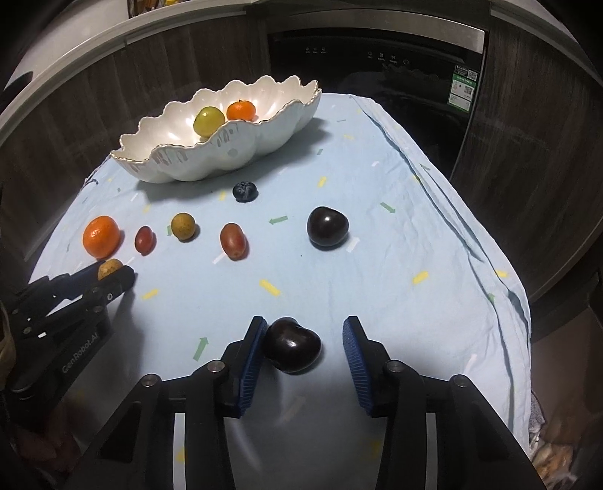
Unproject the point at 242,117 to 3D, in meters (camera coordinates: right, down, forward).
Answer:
(-0.092, -0.218, 0.298)

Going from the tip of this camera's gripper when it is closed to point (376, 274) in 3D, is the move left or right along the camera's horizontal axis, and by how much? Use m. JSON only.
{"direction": "right", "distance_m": 0.046}

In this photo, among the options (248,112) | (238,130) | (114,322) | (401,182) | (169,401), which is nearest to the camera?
(169,401)

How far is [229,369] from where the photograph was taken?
0.075m

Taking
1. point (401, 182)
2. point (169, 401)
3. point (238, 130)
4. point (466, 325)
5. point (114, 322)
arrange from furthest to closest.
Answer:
point (401, 182) → point (238, 130) → point (114, 322) → point (466, 325) → point (169, 401)

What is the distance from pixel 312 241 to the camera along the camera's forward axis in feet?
0.524

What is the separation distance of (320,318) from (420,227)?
0.355 feet

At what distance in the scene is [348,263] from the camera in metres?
0.153

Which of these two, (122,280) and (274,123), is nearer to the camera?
(122,280)

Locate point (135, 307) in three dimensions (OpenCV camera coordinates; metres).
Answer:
(-0.127, 0.036, 0.140)

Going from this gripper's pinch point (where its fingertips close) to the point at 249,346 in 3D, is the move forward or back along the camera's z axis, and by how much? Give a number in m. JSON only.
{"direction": "back", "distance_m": 0.039}

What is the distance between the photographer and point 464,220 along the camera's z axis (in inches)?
6.45

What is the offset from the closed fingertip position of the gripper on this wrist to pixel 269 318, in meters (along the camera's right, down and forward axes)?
(-0.021, -0.002, 0.004)

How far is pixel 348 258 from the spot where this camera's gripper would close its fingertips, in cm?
5.5

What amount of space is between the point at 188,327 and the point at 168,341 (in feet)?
0.057

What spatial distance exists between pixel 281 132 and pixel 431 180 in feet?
0.517

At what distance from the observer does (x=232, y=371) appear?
0.075 metres

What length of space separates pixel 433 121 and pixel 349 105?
170mm

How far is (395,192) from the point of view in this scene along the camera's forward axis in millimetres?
192

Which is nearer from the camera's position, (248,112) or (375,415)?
(375,415)

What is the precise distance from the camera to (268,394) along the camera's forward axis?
0.105 metres

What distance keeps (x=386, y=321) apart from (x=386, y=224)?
3.09 inches

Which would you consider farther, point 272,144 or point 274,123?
point 272,144

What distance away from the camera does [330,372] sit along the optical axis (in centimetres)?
11.0

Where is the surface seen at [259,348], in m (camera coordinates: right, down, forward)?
(-0.020, 0.040, 0.099)

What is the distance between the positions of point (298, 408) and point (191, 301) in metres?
0.097

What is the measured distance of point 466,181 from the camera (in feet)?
1.174
